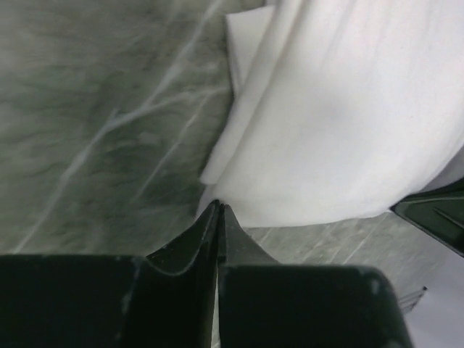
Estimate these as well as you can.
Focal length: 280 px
The distance from the fingertips to the white cloth at 345,121 is 9.4 cm.
